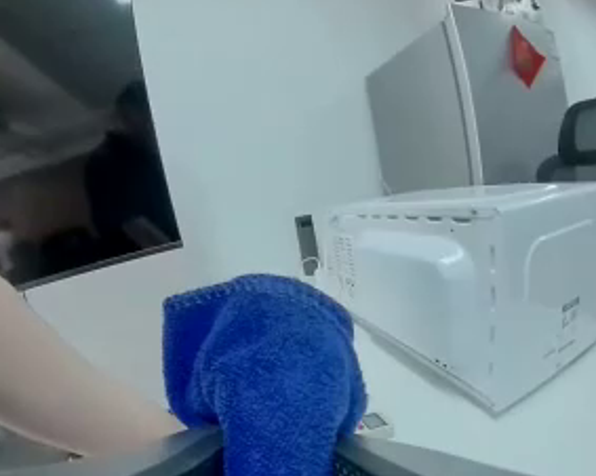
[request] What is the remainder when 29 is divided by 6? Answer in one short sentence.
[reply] The remainder is 5.
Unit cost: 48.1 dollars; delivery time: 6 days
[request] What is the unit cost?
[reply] 48.1 dollars
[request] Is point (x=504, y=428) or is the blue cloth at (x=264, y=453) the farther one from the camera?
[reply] Point (x=504, y=428).
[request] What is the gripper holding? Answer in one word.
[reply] Towel
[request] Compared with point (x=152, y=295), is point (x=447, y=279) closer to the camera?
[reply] Yes.
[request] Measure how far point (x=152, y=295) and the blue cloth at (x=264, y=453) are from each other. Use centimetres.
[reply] 116.7 cm.
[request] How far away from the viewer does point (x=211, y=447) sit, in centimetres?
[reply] 8.4 cm.
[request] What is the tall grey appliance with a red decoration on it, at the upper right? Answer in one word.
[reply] Refrigerator
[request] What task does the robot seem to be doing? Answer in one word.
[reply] Wiping
